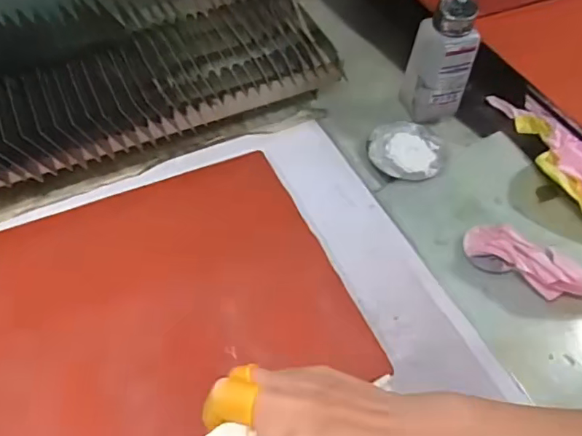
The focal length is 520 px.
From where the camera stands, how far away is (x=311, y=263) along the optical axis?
47.5cm

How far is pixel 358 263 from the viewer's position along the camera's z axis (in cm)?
48.5

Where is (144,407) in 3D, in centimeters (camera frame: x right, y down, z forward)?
(-10.7, 13.9, 37.3)

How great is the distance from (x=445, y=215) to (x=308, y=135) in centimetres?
16.7

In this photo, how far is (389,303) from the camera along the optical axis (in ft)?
1.51

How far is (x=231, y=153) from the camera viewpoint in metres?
0.56

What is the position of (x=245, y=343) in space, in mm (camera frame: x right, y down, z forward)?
(-37, 103, 421)

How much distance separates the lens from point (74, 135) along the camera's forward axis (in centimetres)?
49.9

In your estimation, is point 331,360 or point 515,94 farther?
point 515,94

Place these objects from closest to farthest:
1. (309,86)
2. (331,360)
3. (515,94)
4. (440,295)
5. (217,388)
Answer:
(217,388) → (331,360) → (440,295) → (309,86) → (515,94)

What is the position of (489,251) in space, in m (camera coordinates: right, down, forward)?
(0.184, 0.031, 0.489)

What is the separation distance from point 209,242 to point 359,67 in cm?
33.5

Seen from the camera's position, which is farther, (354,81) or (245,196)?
(354,81)

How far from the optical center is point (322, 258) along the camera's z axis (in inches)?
18.88

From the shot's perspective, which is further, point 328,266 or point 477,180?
point 477,180

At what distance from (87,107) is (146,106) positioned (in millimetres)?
57

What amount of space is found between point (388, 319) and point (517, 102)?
0.34 metres

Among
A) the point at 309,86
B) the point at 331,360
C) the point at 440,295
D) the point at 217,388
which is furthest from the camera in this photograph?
the point at 309,86

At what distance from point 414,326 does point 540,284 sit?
0.395ft

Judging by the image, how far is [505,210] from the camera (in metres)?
0.53

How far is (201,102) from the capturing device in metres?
0.54

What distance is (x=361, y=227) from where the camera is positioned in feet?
1.67

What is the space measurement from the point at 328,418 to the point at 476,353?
22.5 cm
